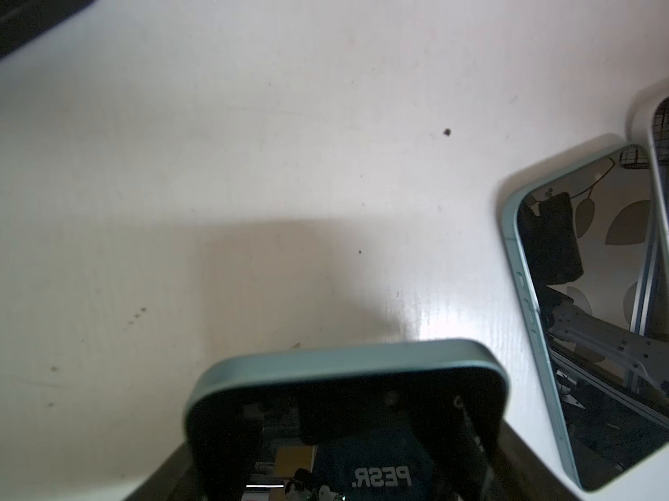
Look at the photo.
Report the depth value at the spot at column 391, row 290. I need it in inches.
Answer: 4.3
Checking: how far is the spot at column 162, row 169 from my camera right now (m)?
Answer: 0.097
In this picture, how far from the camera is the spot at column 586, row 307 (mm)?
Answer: 114
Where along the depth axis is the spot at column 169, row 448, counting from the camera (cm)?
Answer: 10.8
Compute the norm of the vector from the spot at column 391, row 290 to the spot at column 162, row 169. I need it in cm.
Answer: 9.0
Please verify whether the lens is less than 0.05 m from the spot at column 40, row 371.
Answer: no
